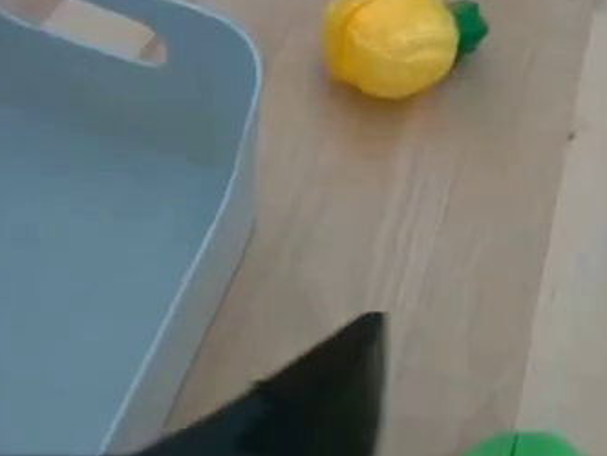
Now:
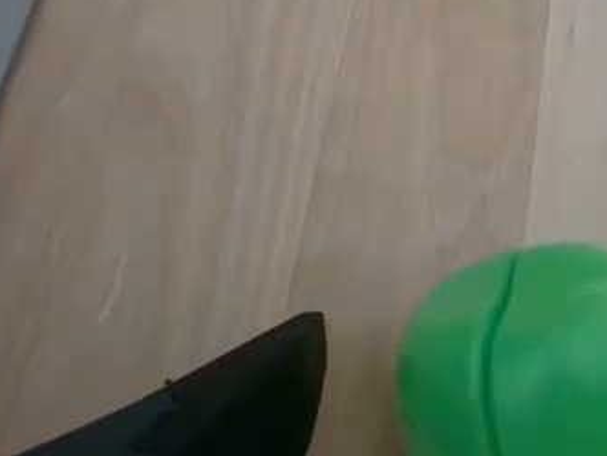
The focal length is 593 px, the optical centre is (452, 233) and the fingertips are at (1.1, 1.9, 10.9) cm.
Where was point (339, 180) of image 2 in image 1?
[411, 371]
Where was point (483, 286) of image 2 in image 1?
[499, 454]
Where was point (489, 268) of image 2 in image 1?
[501, 444]
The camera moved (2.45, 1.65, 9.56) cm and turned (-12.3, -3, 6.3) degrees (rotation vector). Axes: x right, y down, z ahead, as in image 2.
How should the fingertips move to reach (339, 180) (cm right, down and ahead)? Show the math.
Match in image 1: (411, 371)
Lens distortion: small
With the camera's turn undone = (411, 371) rotated by (12.3, 3, -6.3) degrees = (451, 243)
Disparity in x = 451 - 339 = 112 px
Pixels from centre = 451 - 452 = -1 px
Depth = (focal length * move right - pixels from centre * move ahead) / disparity = (593 * 2.45 - (-1) * 9.56) / 112 = (1452.85 - (-9.56)) / 112 = 1462.41 / 112 = 13.1 cm
Right of the camera = (x - centre x) * depth / focal length = (339 - 452) * 13.1 / 593 = -2.5 cm
Down from the camera = (y - centre y) * depth / focal length = (180 - 233) * 13.1 / 593 = -1.2 cm
From the fingertips = (right, down, depth) - fingertips = (-2.5, -1.2, 13.1) - (1.1, 1.9, 10.9) = (-3.6, -3.1, 2.2) cm
Would the fingertips close on that exact spot? no
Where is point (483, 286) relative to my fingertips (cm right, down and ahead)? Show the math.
Match in image 1: (499, 454)
Lens distortion: small
With the camera's turn undone = (499, 454) rotated by (12.3, 3, -6.3) degrees = (543, 311)
Disparity in x = 543 - 483 = 60 px
Pixels from centre = 543 - 452 = 91 px
Depth = (focal length * move right - pixels from centre * move ahead) / disparity = (593 * 2.45 - 91 * 9.56) / 60 = (1452.85 - 869.96) / 60 = 582.89 / 60 = 9.7 cm
Right of the camera = (x - centre x) * depth / focal length = (483 - 452) * 9.7 / 593 = 0.5 cm
Down from the camera = (y - centre y) * depth / focal length = (286 - 233) * 9.7 / 593 = 0.9 cm
From the fingertips = (right, down, depth) - fingertips = (0.5, 0.9, 9.7) - (1.1, 1.9, 10.9) = (-0.6, -1.0, -1.2) cm
Would the fingertips close on that exact spot? maybe
